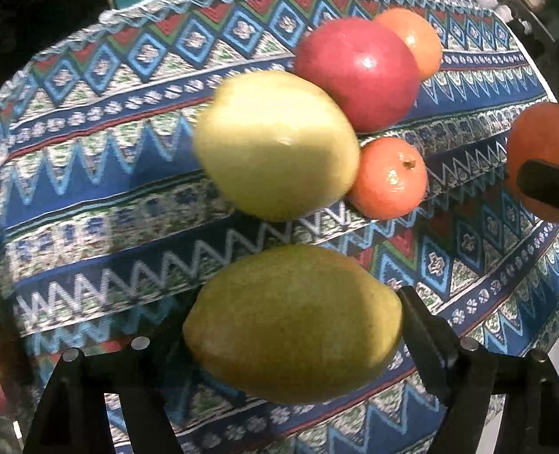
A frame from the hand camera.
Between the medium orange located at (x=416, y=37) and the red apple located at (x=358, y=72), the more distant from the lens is the medium orange.
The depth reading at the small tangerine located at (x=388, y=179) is 12.3cm.
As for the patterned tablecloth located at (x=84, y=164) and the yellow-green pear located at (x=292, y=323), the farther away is the patterned tablecloth.
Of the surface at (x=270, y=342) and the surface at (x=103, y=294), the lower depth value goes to the surface at (x=270, y=342).
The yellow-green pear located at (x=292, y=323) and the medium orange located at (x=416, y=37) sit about 19.0cm from each other.
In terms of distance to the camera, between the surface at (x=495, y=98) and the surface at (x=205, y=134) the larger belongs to the surface at (x=495, y=98).
